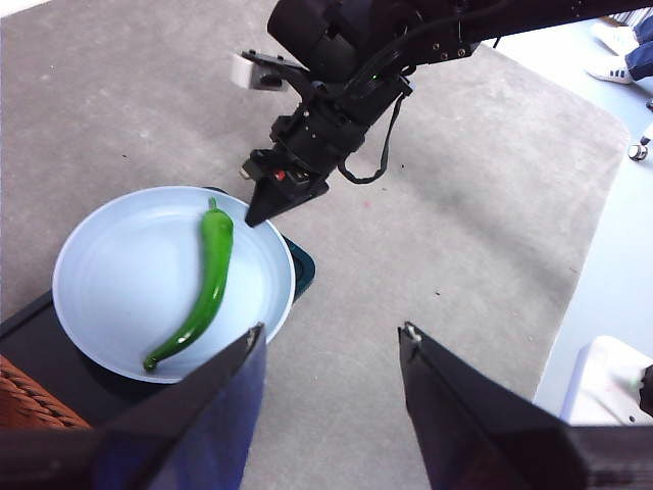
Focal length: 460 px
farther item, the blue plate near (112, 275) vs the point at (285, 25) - The blue plate near (112, 275).
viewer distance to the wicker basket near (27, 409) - 30.2 cm.
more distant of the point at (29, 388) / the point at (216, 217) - The point at (216, 217).
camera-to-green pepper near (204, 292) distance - 41.2 cm.
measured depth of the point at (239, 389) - 10.3 cm.
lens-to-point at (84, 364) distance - 37.4 cm.
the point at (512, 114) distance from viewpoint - 70.1 cm.
